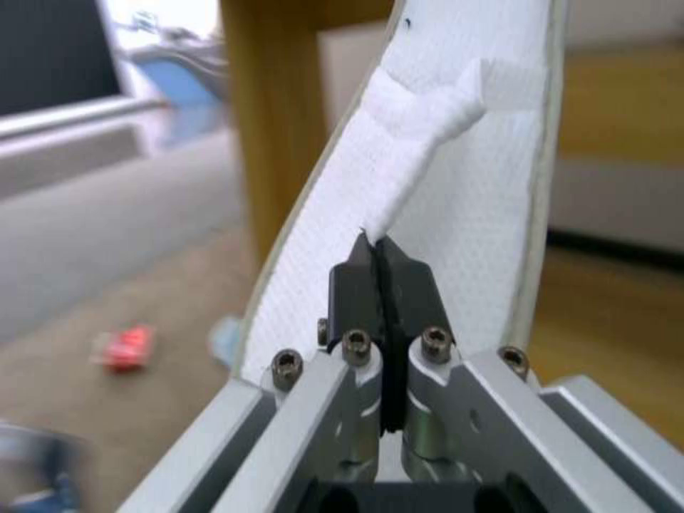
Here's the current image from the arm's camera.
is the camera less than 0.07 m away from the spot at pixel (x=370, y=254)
no

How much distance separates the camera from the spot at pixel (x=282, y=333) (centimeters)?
approximately 15.6 cm

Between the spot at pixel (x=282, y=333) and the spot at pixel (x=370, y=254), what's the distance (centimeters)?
approximately 5.3 cm

